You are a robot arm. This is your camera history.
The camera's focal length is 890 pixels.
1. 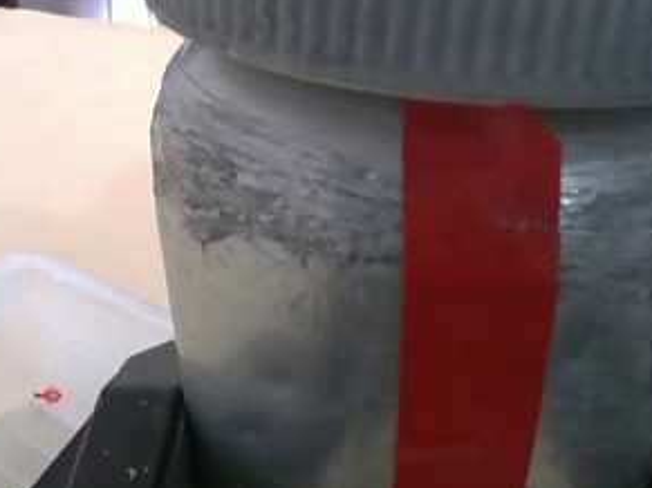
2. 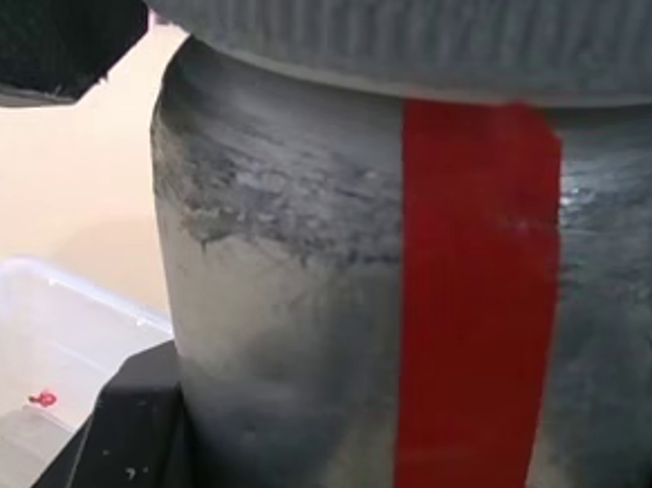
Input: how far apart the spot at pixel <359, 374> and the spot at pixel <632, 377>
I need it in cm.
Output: 1.9 centimeters
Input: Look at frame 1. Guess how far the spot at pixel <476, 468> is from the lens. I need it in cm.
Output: 6.1 centimeters
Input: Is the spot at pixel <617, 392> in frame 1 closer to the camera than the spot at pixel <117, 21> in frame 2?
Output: yes
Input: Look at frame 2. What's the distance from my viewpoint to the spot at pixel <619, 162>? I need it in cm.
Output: 5.7 centimeters
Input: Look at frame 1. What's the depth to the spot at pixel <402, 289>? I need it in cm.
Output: 5.7 centimeters
